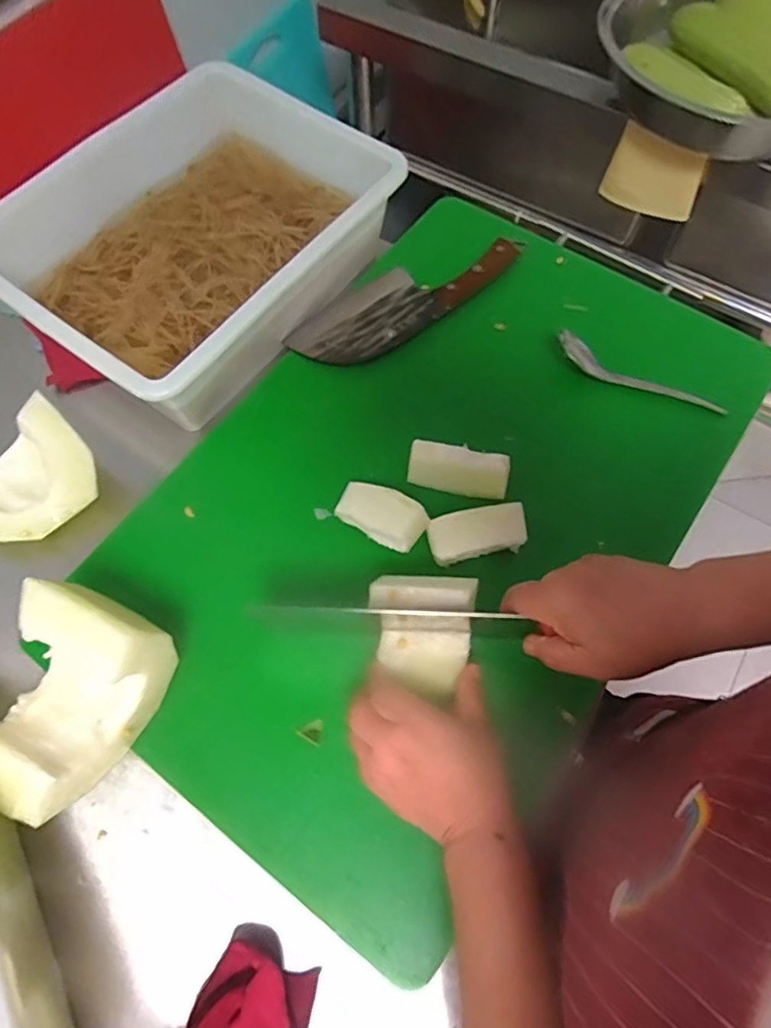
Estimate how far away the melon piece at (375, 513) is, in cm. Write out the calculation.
Edge pixels: (343, 492), (421, 535)
True span across the view ≈ 7.5 cm
Span in pixels = √((421 - 343)² + (535 - 492)²) = 89 px
Focal length ≈ 590 px
Depth = focal length × true span / span in pixels = 590 × 7.5 / 89 = 49.7 cm
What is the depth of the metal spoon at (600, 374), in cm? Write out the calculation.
Edge pixels: (559, 332), (726, 415)
True span across the view ≈ 17.7 cm
Span in pixels = √((726 - 559)² + (415 - 332)²) = 186 px
Depth = focal length × true span / span in pixels = 590 × 17.7 / 186 = 56.1 cm
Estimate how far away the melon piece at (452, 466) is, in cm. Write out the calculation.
Edge pixels: (408, 459), (508, 481)
True span across the view ≈ 9.1 cm
Span in pixels = √((508 - 408)² + (481 - 459)²) = 102 px
Depth = focal length × true span / span in pixels = 590 × 9.1 / 102 = 52.6 cm
